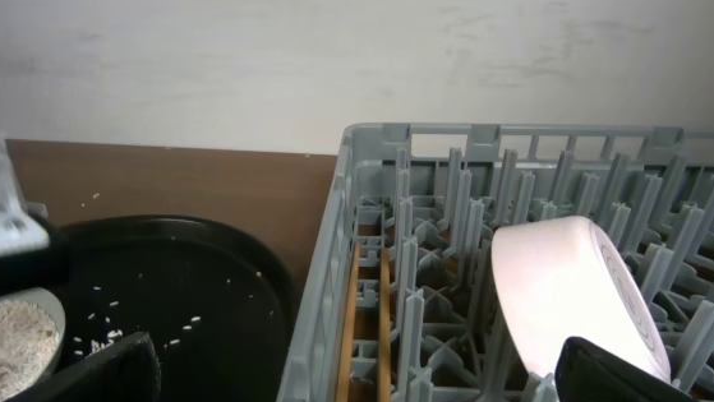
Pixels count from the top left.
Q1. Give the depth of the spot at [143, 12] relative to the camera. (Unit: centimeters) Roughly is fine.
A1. 60

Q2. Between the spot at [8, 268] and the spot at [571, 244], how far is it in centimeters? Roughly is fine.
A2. 28

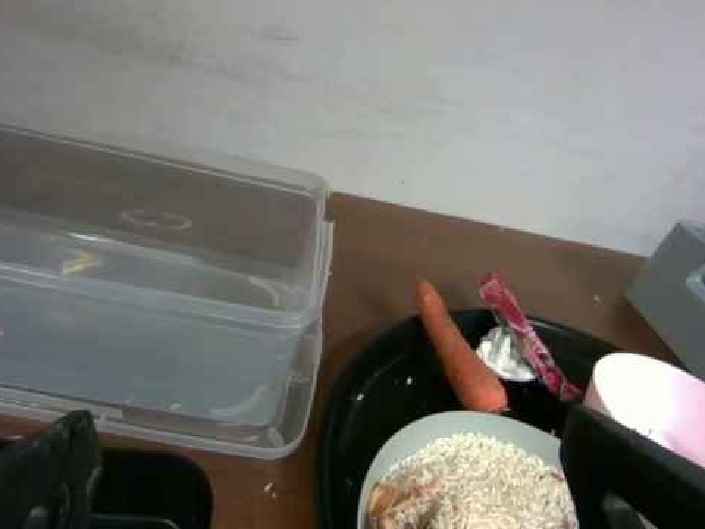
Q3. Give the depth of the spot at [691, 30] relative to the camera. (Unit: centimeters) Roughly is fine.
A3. 56

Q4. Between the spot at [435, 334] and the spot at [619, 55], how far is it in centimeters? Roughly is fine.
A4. 44

